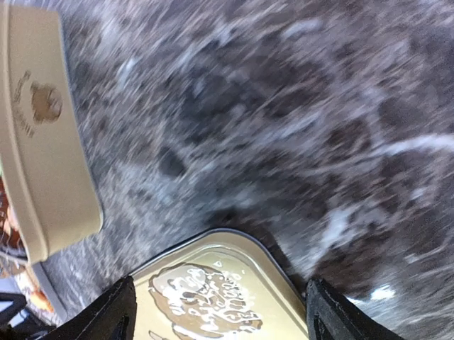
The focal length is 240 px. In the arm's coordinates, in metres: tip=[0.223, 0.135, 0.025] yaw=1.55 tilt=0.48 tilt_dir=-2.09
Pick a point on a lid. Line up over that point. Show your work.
Lid: pixel (218, 287)
Where the gripper would land: (228, 283)
Error right in the image ≈ -0.005 m
Error up in the image ≈ -0.004 m
Image right, in the arm's axes = (cos(yaw), sin(yaw)) = (cos(1.55), sin(1.55)) = (0.021, 1.000)
Image up, in the arm's axes = (-sin(yaw), cos(yaw)) = (-1.000, 0.021)
Move = error right × image right + error up × image up = -0.005 × (0.021, 1.000) + (-0.004) × (-1.000, 0.021) = (0.004, -0.005) m
Target = tip + move = (0.223, 0.135) + (0.004, -0.005) = (0.227, 0.130) m
Distance to move = √(0.004² + (-0.005)²) = 0.006 m
Lined up already (within 0.02 m)? 0.006 < 0.02, so yes
